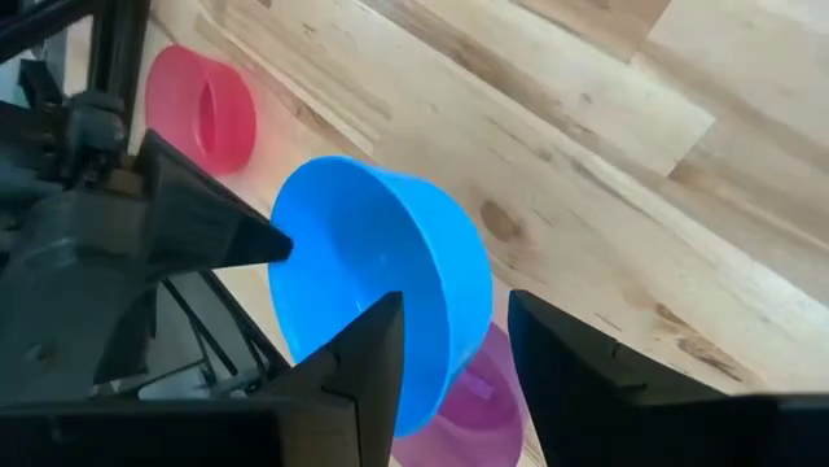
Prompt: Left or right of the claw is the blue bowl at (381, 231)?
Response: left

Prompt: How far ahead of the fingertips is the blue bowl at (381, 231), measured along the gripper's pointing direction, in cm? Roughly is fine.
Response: approximately 9 cm

